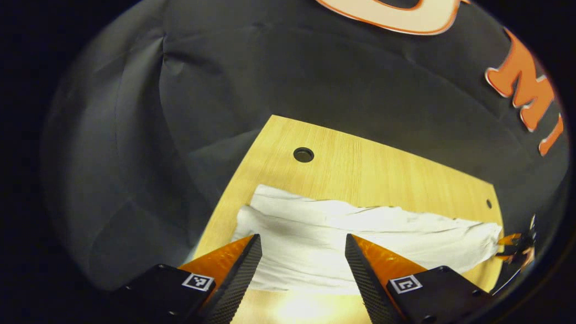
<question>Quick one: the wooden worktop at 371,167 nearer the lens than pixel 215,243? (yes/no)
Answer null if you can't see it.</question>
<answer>no</answer>
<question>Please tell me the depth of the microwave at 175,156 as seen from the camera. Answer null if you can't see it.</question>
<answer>null</answer>
